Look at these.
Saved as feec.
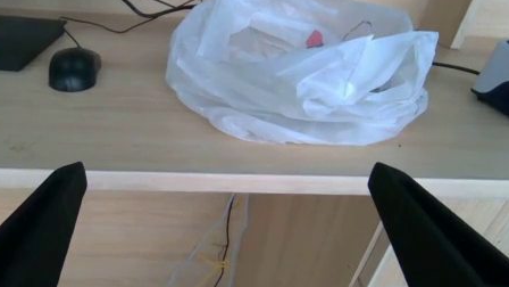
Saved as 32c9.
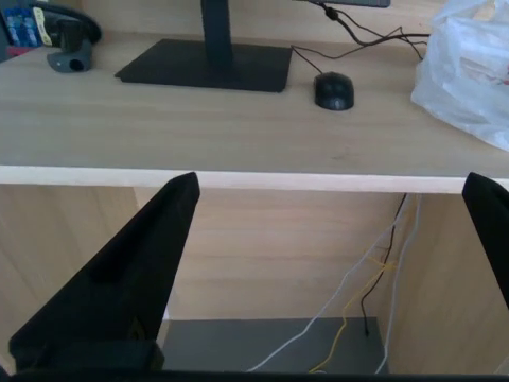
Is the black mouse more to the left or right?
Right.

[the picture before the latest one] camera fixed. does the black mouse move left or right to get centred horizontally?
Right.

